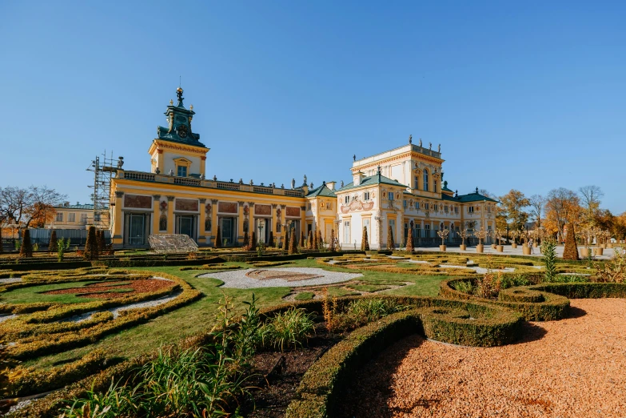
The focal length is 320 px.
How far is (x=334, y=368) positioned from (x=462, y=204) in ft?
159

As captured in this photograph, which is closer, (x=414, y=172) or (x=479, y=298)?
(x=479, y=298)

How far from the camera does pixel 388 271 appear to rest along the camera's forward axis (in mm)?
14469

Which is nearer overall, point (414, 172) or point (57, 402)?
point (57, 402)

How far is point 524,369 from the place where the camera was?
15.3 feet

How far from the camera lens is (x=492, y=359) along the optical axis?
5.04 metres

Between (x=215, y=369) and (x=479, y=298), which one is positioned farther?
(x=479, y=298)

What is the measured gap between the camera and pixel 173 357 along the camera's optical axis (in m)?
3.88

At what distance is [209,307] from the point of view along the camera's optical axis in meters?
7.53

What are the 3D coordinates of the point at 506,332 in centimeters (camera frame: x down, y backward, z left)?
(214, -557, -336)

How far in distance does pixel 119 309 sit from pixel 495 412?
302 inches

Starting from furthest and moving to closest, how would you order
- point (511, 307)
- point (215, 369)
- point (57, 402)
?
point (511, 307) > point (215, 369) > point (57, 402)

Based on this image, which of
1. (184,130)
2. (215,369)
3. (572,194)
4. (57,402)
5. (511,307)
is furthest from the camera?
(572,194)

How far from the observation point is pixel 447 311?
6785mm

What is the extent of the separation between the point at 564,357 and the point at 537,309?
7.02 feet

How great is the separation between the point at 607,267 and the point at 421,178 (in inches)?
1346

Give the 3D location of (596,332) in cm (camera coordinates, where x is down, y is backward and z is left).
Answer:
(236, -613, -540)

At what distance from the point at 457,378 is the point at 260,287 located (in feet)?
22.3

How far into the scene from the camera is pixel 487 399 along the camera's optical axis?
390 cm

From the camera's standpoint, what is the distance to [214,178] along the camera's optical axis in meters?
36.6

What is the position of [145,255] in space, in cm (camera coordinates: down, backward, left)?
(297, -2036, 1059)

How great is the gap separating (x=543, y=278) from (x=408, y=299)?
261 inches

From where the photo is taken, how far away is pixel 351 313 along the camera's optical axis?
21.3 ft
